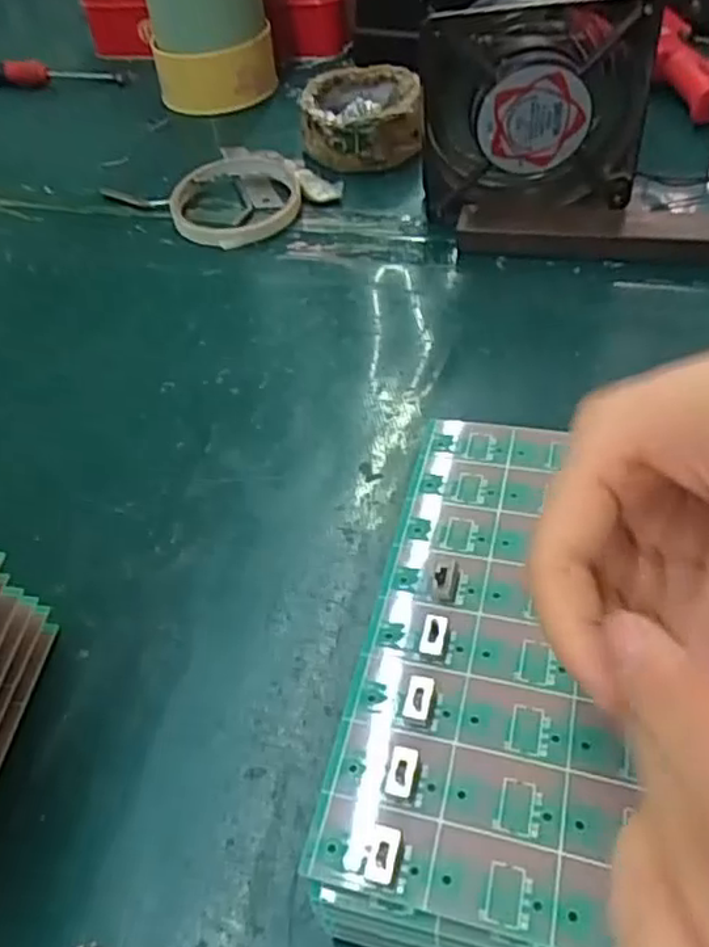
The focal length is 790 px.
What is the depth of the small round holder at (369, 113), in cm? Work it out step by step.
Edges: (300, 120), (423, 120)
Physical size ≈ 8.6 cm
Size in pixels = 423 − 300 = 123 px
Depth = focal length × physical size / size in pixels = 790 × 8.6 / 123 = 55.2 cm
